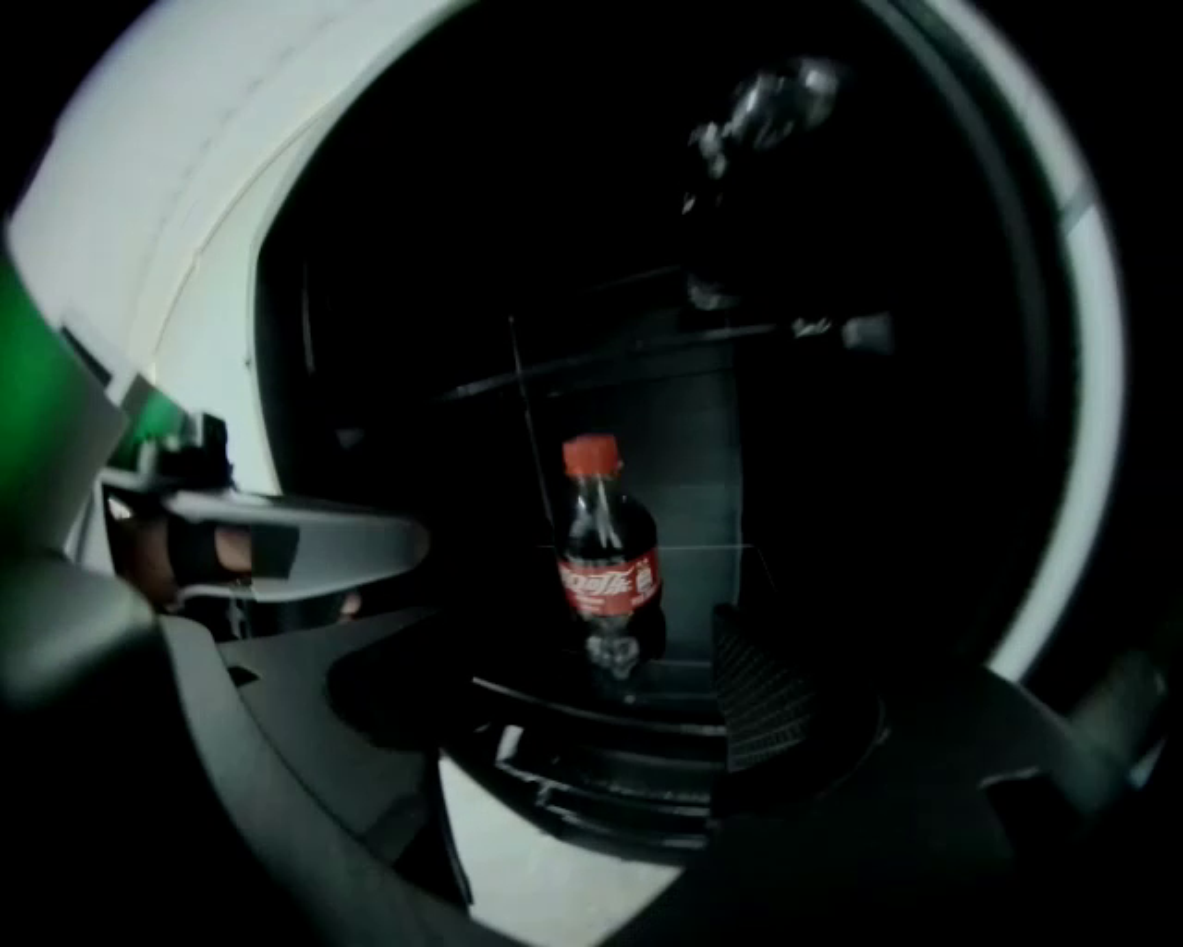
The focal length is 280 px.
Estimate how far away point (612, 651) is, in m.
0.16
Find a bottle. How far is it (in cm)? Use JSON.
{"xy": [610, 574], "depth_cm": 14.3}
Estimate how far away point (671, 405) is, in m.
0.32
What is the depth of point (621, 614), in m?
0.15
